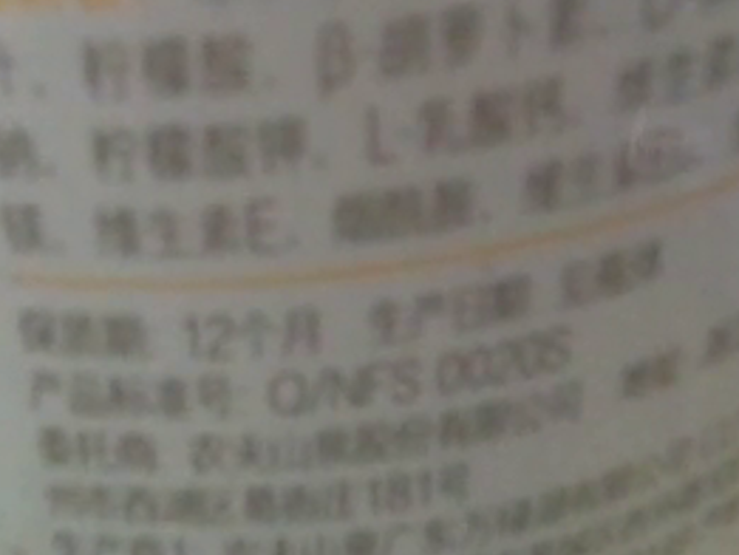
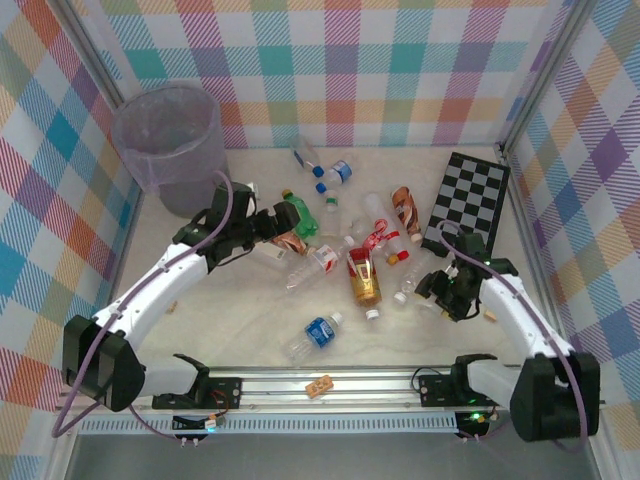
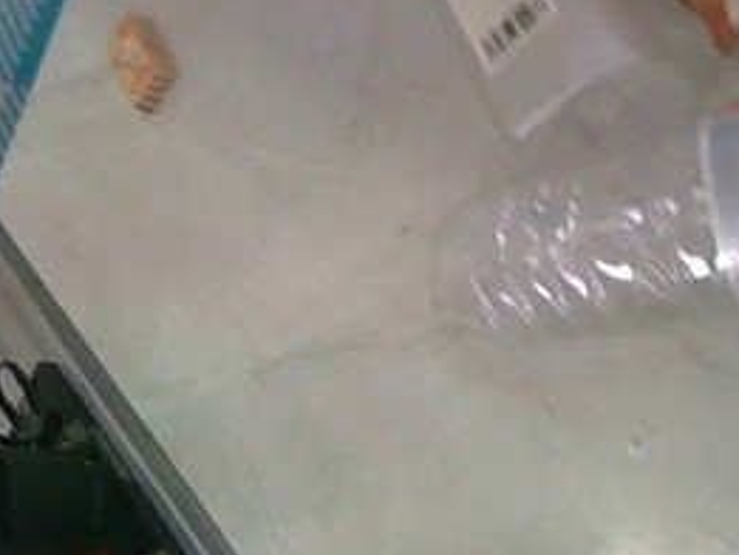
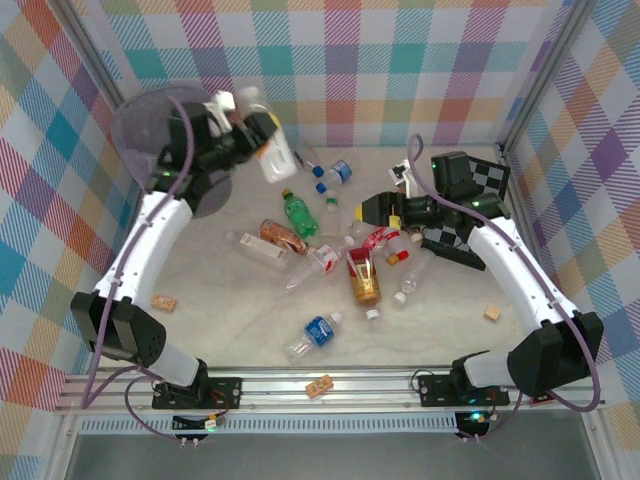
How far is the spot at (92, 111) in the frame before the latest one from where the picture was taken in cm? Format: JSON {"value_cm": 68.4}
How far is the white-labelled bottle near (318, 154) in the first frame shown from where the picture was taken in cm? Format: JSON {"value_cm": 4.4}
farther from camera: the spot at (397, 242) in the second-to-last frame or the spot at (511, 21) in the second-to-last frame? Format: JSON {"value": "spot at (397, 242) in the second-to-last frame"}
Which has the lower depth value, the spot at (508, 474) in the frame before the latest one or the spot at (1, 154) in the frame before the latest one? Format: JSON {"value": "spot at (508, 474) in the frame before the latest one"}
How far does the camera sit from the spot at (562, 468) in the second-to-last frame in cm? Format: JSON {"value_cm": 41.0}
